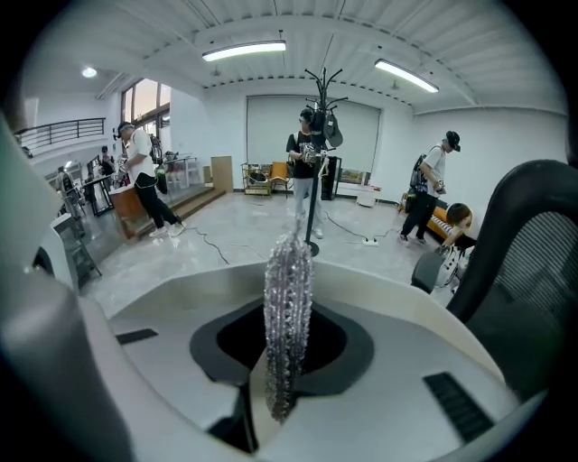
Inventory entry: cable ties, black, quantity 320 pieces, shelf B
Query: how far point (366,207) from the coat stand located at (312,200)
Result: 2.42 m or so.
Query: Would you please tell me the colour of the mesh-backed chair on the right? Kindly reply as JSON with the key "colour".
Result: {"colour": "black"}
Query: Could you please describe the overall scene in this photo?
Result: A wide-angle view shows a bright indoor room with pale walls, a light floor and long ceiling lights, where several people are standing or bending down. A dark coat stand is near the middle, a mesh-backed chair is on the right, and cables run across the floor. In the foreground, a glittery, elongated object stands upright in front of part of the gripper.
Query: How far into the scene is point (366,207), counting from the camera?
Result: Looks like 3.02 m.
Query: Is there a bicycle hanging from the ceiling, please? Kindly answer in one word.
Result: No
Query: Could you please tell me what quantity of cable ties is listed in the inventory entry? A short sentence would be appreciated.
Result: The entry lists 320 pieces of cable ties.
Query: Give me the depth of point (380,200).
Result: I'd say 3.48 m.
